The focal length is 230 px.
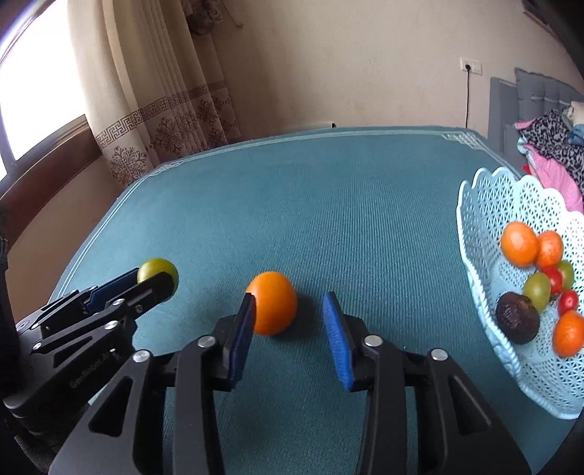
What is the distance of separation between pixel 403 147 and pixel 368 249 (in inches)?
8.89

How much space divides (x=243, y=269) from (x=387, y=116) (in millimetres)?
1365

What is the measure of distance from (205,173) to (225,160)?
51 mm

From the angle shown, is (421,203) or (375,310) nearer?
(375,310)

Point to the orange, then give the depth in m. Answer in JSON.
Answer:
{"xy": [272, 302], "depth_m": 0.135}

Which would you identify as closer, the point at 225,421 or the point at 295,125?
the point at 225,421

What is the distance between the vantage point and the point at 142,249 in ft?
0.83

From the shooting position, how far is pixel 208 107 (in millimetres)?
884

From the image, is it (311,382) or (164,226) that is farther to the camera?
(164,226)

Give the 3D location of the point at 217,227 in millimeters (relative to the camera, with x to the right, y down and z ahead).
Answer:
(-83, -16, 249)

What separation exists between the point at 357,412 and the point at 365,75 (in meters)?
1.42

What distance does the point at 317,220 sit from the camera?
0.22 metres

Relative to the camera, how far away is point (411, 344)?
0.12m

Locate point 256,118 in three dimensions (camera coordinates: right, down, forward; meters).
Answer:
(-0.208, -0.779, 1.265)

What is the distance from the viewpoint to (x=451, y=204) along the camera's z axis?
198mm

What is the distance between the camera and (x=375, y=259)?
0.578ft

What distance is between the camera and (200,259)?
0.22 m

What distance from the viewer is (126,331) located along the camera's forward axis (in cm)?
8.4
